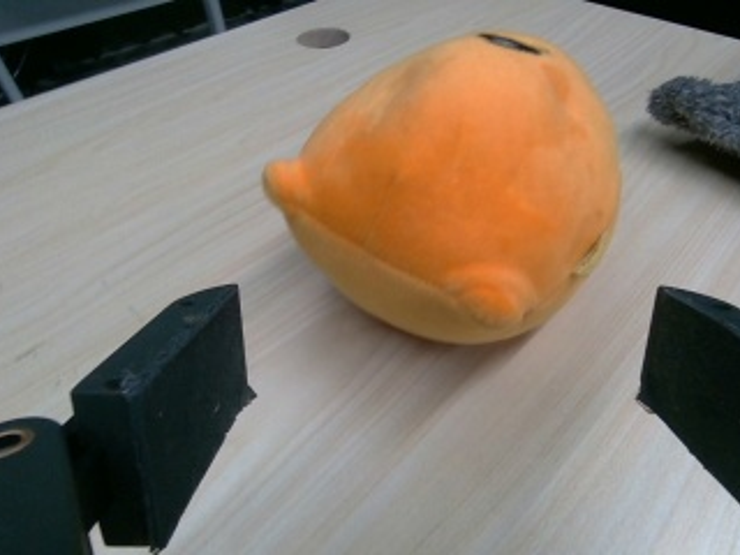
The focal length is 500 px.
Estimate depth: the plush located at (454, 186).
0.160 m

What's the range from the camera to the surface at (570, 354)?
0.217 m

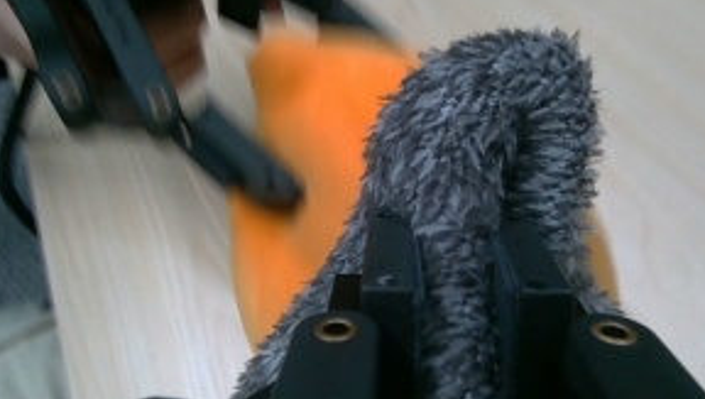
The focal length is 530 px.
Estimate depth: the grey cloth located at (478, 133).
0.099 m

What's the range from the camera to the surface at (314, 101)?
0.156 m

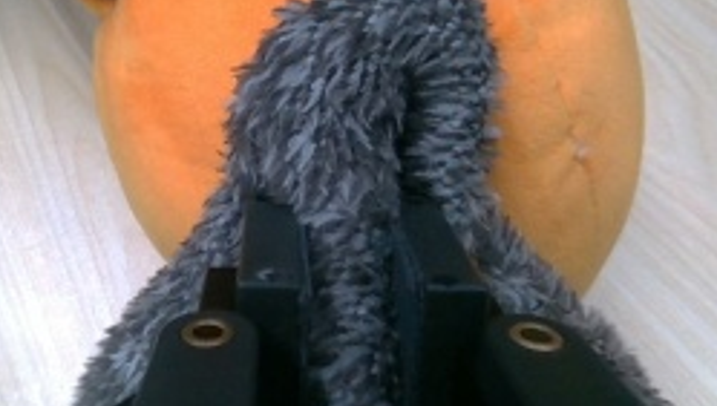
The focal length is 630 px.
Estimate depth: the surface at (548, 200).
0.131 m

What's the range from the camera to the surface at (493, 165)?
0.123 m

